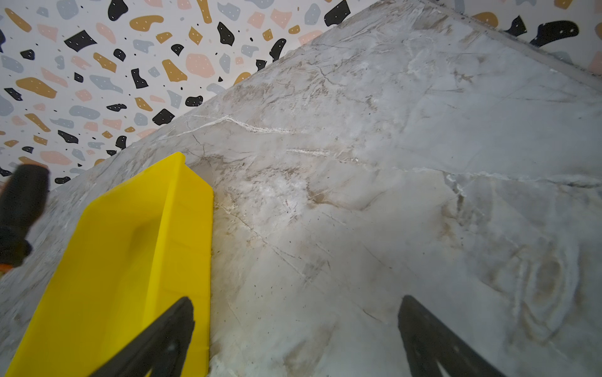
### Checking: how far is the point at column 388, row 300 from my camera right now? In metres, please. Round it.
0.17 metres

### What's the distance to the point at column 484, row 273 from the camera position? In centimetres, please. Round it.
16 centimetres

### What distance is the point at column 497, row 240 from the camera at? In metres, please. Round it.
0.17 metres

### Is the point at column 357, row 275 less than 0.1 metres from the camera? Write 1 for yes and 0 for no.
0

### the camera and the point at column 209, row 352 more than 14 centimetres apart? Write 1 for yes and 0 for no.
1

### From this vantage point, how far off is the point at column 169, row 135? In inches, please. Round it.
20 inches

